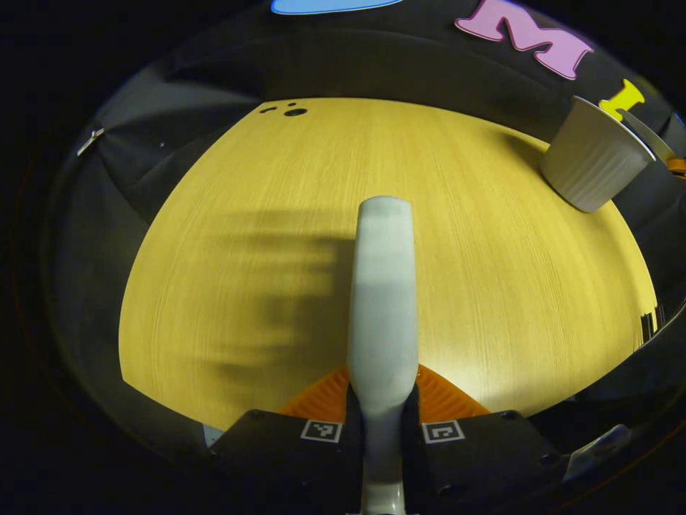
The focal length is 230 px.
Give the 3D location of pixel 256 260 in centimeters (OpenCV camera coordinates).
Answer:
(-9.2, 0.3, 23.2)

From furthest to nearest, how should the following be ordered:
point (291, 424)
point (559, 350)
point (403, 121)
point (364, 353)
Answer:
point (403, 121)
point (559, 350)
point (364, 353)
point (291, 424)

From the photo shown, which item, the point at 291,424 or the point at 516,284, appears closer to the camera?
the point at 291,424

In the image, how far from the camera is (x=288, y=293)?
0.211m

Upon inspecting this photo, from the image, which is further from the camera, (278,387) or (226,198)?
(226,198)

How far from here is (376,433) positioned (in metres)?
0.083

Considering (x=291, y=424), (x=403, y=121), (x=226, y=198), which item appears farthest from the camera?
(x=403, y=121)

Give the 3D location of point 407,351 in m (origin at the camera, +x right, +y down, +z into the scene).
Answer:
(0.031, 0.054, 0.102)

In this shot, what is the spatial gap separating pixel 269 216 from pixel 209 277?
0.354ft

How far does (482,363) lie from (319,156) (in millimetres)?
379

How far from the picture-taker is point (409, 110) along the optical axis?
45.9 centimetres

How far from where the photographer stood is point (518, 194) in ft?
0.949

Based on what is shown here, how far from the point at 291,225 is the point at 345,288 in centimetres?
10.5

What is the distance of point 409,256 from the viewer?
0.130 metres

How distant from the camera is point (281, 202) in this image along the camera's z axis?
275 mm

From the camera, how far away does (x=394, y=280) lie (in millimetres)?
120

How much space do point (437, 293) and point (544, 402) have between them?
0.668ft

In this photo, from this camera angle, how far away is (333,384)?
0.108 metres

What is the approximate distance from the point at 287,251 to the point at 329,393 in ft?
0.556

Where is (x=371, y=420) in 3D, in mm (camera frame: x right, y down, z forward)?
(10, 92, 87)

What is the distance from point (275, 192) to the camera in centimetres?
28.7

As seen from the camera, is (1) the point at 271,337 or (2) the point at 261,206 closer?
(1) the point at 271,337

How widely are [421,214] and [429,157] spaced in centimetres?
16.1
